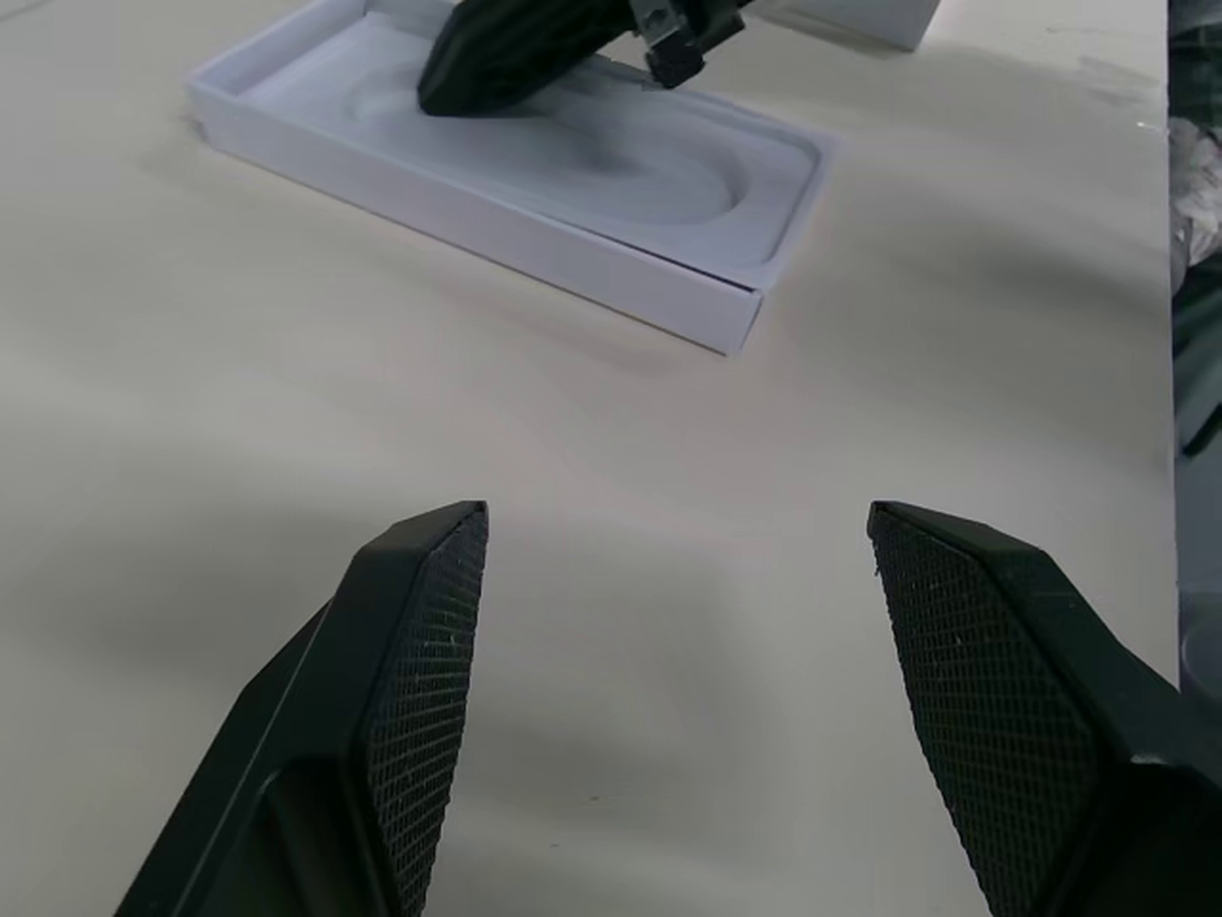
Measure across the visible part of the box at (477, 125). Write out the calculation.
Actual size ~ 17.1 cm
Opposite edges: (255, 36), (788, 251)
Size in the image = sqrt((788 - 255)**2 + (251 - 36)**2) = 575 px
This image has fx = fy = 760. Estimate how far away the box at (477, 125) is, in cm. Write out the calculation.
Distance from the camera = focal length * actual size / size in the image = 760 * 17.1 / 575 = 22.6 cm
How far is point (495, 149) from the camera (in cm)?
23.0
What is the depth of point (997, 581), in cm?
7.2
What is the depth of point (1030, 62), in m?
0.339
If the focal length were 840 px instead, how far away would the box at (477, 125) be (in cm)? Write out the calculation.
Distance from the camera = focal length * actual size / size in the image = 840 * 17.1 / 575 = 25.0 cm
